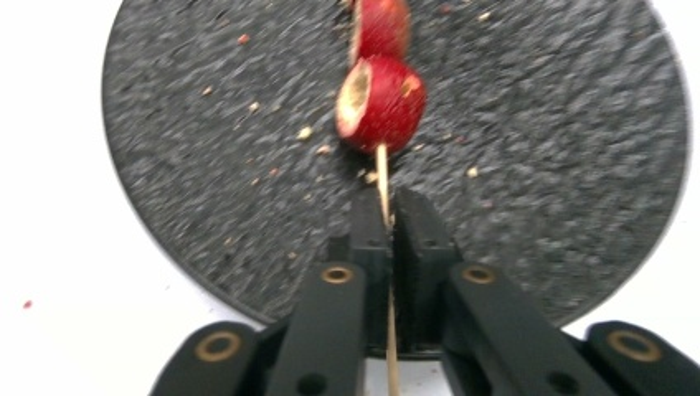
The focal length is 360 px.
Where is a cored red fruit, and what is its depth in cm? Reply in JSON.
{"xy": [380, 104], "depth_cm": 9.4}
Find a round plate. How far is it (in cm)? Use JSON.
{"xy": [543, 157], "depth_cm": 13.0}
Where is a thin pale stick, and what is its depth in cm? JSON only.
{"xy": [382, 167], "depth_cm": 10.2}
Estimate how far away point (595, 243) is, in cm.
11.2
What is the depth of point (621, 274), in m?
0.106
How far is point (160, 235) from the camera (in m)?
0.103
